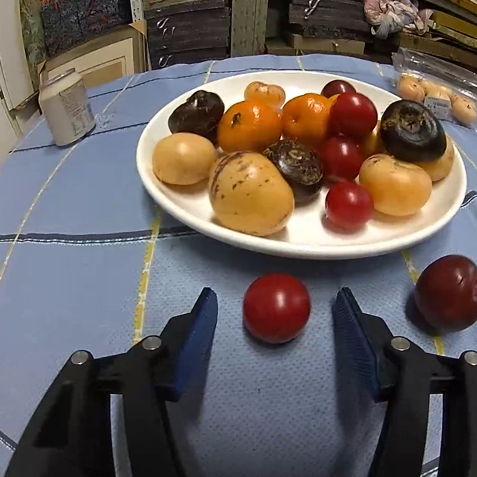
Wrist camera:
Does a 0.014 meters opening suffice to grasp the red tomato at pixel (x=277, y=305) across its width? no
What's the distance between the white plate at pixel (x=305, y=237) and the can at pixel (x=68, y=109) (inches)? The Euclidean distance from the white plate at pixel (x=305, y=237) to the can at pixel (x=68, y=109) measures 12.1 inches.
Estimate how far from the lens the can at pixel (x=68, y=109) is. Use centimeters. Relative to the camera, the can at pixel (x=68, y=109) sits at a depth of 20.9 centimeters.
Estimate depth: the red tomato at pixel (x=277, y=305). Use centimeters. In camera coordinates, the red tomato at pixel (x=277, y=305) has a depth of 10.2 centimeters.
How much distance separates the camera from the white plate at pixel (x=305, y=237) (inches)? In this image, the depth of the white plate at pixel (x=305, y=237) is roughly 5.8 inches.
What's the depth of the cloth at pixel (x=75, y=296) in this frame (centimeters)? The cloth at pixel (x=75, y=296) has a depth from the camera of 12.2 centimeters.
